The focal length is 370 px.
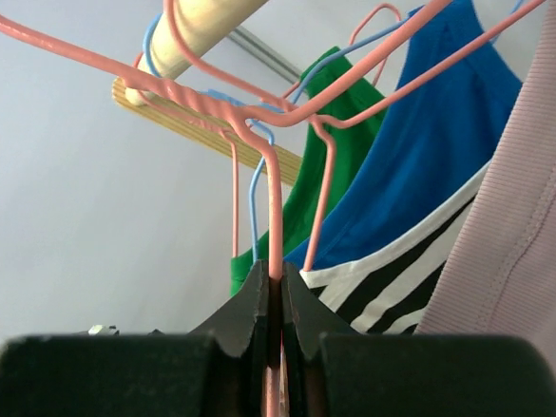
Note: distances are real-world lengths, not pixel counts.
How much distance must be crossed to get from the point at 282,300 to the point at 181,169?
78.9 cm

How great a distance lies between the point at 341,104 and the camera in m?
0.38

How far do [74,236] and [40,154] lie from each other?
0.18 m

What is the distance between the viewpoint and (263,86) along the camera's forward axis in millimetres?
896

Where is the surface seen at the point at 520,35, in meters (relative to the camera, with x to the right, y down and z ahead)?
(0.322, -0.230, 0.491)

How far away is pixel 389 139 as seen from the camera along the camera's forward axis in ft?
0.94

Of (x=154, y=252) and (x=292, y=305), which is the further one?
(x=154, y=252)

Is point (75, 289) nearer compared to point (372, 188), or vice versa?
point (372, 188)

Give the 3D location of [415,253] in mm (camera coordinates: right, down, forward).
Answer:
(90, 29, 242)

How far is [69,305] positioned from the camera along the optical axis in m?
0.79

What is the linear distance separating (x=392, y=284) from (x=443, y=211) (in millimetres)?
61

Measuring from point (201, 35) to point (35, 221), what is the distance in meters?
0.73

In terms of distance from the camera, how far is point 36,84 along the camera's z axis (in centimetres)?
70.1

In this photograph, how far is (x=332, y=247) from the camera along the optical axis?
12.15 inches

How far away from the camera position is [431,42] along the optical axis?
0.26m

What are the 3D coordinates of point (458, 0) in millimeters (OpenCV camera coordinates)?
(124, -143, 254)

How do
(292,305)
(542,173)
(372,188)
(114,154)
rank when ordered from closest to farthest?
(292,305) → (542,173) → (372,188) → (114,154)

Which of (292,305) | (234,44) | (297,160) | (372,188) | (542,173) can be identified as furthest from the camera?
(234,44)

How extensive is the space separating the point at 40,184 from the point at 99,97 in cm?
20.9

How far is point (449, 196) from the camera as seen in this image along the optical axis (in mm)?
317

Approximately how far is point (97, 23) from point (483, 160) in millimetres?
742

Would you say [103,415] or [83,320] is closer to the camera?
[103,415]

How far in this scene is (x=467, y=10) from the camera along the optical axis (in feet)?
0.84
